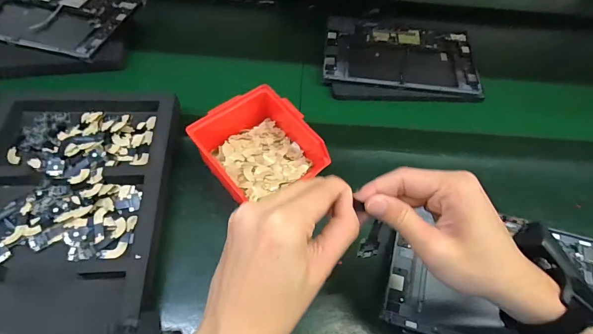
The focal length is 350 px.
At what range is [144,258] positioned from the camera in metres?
0.379

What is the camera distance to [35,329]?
1.168 ft

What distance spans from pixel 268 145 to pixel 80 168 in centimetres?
23.0

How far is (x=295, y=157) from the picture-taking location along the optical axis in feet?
1.527

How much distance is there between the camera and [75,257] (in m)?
0.394

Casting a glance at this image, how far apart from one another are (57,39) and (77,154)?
238 millimetres

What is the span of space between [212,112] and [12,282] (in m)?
0.275

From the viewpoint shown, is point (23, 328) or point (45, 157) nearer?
point (23, 328)

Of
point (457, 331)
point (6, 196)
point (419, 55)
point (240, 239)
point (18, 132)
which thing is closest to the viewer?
point (240, 239)

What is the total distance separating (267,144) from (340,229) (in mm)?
244

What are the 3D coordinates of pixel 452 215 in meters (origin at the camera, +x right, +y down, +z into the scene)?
(0.112, 0.035, 0.246)

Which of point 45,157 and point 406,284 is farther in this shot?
point 45,157

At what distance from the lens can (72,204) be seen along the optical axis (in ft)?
1.406

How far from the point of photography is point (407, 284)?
38.6 cm

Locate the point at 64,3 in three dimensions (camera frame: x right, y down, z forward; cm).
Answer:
(-38.7, -27.3, 63.4)

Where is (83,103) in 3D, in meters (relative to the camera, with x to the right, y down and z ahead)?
(-0.290, -0.086, 0.510)

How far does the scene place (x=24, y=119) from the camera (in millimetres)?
486

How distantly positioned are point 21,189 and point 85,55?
230 millimetres

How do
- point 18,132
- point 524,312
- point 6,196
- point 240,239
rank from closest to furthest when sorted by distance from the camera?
point 240,239, point 524,312, point 6,196, point 18,132

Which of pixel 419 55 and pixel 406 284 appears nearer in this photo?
pixel 406 284

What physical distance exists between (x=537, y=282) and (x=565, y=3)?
1.323 m

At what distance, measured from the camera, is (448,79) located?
57.9 cm

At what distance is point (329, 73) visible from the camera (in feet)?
1.862
